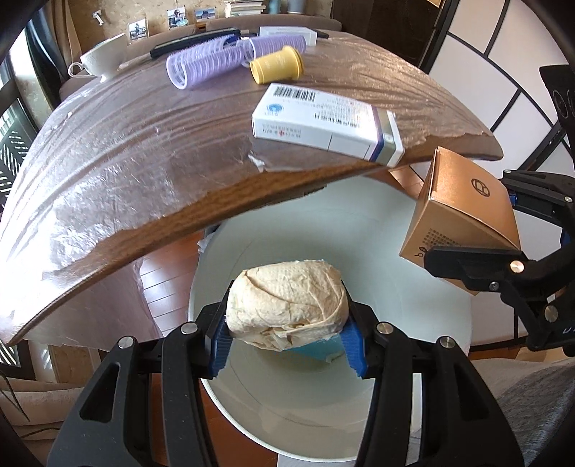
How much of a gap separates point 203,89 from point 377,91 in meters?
0.167

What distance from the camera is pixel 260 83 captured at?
0.154 metres

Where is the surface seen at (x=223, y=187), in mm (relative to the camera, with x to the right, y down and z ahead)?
(-31, -24, 107)

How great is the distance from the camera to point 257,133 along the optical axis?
12.1 cm

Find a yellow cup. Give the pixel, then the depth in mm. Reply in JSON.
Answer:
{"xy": [277, 65], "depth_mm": 142}

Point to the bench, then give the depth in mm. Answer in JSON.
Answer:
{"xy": [151, 151], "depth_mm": 116}

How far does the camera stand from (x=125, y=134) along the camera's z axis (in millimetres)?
123

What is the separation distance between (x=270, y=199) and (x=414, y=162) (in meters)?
0.109

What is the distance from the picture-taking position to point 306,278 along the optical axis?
0.085 metres

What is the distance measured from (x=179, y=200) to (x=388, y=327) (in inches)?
4.36

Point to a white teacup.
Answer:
(104, 58)

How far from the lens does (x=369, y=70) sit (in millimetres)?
207

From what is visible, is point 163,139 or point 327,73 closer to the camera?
point 163,139

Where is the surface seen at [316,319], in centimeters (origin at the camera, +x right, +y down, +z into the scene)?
(1.2, 3.3, 7.9)

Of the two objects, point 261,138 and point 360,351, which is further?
point 261,138

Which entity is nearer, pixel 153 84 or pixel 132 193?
pixel 132 193

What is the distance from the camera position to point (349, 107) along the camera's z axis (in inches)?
4.83

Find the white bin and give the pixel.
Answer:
(413, 287)

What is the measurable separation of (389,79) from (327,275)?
26.2 centimetres

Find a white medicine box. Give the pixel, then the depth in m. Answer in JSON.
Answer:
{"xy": [323, 122], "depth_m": 0.111}

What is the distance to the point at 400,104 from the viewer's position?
16.8 centimetres

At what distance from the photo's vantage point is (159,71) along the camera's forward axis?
7.15 inches
